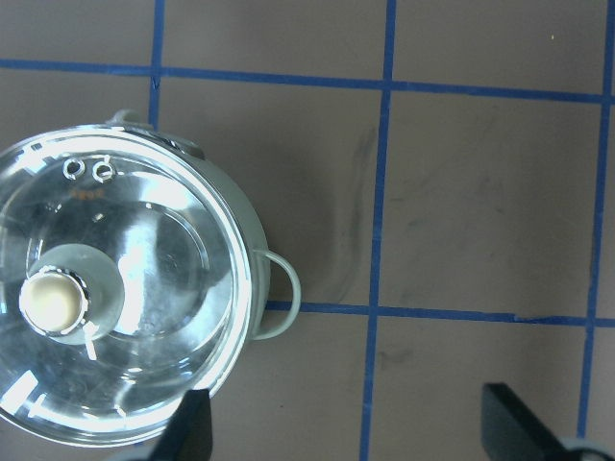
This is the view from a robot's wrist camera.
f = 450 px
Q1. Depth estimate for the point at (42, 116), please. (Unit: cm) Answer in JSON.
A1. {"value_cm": 46.8}

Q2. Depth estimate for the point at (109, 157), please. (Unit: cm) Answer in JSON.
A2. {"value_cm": 35.3}

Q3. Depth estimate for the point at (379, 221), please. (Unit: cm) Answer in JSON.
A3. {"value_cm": 47.7}

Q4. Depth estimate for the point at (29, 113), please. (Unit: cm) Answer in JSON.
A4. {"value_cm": 46.8}

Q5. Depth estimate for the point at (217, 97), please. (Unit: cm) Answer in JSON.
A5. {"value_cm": 47.0}

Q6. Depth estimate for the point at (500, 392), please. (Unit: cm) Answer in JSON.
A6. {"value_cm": 13.5}

